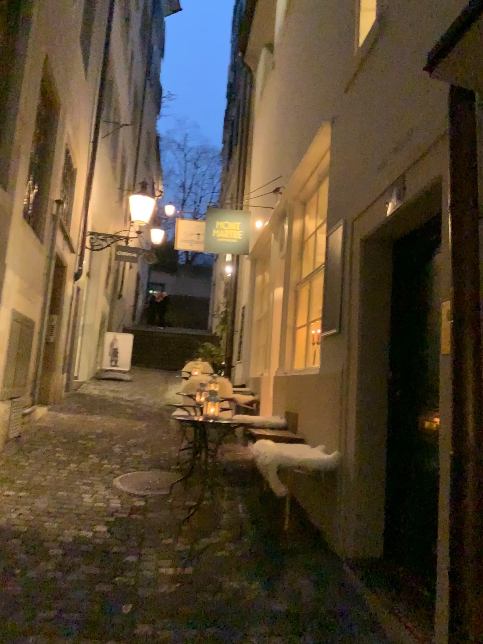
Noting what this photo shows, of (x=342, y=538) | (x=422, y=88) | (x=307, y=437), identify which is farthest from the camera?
(x=307, y=437)

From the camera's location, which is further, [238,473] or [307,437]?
[238,473]

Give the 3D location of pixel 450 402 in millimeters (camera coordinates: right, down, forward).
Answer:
(771, 322, 1962)

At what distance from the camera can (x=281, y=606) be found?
2.64 metres

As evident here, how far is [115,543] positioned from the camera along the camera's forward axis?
10.8ft

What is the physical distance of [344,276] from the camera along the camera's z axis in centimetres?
338

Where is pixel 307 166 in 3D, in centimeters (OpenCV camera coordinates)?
(57, -127, 456)

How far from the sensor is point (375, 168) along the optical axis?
3035mm

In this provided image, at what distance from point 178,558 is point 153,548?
0.68ft

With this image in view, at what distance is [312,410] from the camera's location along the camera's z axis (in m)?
3.85

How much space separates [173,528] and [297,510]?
33.5 inches

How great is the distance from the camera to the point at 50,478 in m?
4.37

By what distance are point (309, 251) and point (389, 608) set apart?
2.61 m

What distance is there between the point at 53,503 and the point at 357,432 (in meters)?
2.24

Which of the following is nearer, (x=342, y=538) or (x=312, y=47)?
(x=342, y=538)

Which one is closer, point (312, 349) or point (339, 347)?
point (339, 347)

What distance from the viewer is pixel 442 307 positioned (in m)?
2.02

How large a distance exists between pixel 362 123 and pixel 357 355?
1.44 metres

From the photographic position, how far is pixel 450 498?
72.9 inches

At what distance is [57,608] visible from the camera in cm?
248

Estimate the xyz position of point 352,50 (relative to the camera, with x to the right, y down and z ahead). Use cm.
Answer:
(76, -180, 362)

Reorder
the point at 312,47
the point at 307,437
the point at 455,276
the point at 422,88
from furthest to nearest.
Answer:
the point at 312,47
the point at 307,437
the point at 422,88
the point at 455,276

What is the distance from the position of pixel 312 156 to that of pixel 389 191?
1.83m
